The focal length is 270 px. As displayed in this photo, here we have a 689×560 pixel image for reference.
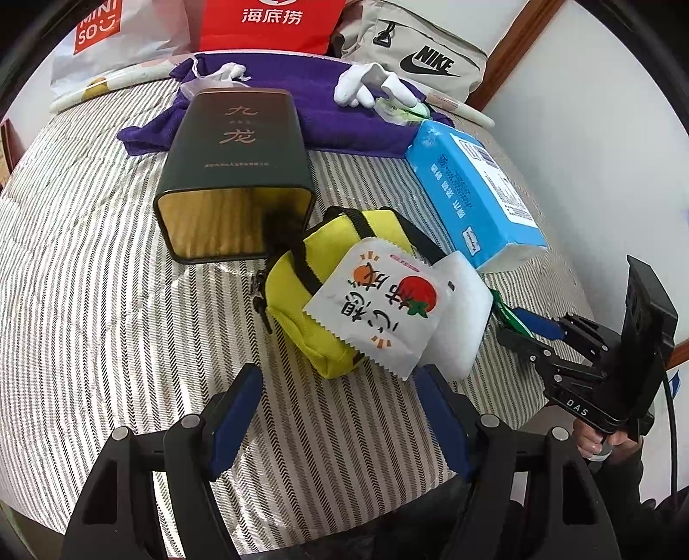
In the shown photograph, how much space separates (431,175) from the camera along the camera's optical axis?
0.230 m

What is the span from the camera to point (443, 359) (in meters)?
0.141

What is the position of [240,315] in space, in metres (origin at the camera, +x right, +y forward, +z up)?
(-0.057, 0.144, -0.009)

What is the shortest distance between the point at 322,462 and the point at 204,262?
0.446 feet

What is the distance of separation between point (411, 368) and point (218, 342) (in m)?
0.104

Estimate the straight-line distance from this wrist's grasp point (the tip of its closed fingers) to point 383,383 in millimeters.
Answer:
40

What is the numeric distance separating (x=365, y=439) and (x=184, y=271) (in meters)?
0.147

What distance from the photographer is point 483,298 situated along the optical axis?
16.6cm

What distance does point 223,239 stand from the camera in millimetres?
134

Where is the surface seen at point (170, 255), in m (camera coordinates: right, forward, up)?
(-0.100, 0.131, 0.026)

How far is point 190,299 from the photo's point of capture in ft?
0.448

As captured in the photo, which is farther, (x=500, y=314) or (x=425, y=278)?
(x=500, y=314)

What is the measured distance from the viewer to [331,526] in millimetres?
110

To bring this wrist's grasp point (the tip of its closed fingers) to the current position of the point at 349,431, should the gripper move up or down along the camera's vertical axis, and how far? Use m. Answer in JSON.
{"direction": "down", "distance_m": 0.040}

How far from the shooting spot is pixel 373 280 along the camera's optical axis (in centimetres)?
13.9

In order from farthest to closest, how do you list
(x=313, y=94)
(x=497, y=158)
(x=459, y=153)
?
(x=497, y=158)
(x=313, y=94)
(x=459, y=153)

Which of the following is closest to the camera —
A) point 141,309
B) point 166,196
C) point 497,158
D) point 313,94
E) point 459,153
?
point 166,196

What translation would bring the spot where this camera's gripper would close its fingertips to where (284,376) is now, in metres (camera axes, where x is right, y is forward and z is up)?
(-0.030, 0.009, -0.007)

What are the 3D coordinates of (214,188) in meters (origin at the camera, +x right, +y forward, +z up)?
(-0.054, 0.098, 0.048)

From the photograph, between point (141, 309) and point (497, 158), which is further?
point (497, 158)

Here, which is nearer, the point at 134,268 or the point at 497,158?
the point at 134,268

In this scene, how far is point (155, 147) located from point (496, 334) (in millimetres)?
343

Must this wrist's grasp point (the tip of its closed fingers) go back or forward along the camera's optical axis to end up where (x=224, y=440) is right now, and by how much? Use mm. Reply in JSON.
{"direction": "back", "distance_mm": 61}

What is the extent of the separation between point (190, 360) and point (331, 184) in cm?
17.2

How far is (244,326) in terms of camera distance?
14.2 cm

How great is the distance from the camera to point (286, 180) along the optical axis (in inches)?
4.36

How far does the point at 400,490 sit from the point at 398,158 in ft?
1.000
